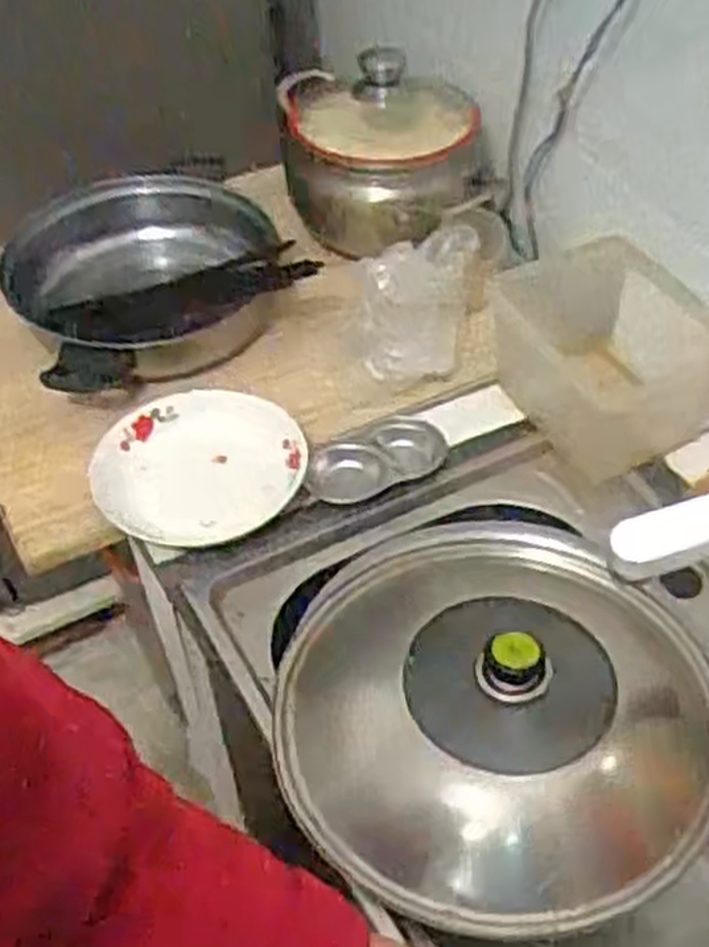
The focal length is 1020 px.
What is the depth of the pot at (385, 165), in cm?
105.2
